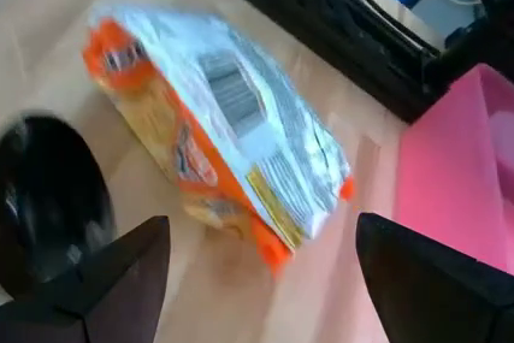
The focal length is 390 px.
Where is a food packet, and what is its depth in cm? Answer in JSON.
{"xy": [226, 124], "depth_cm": 12.7}
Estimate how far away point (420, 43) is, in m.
0.332
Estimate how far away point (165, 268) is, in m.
0.098
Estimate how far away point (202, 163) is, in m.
0.125
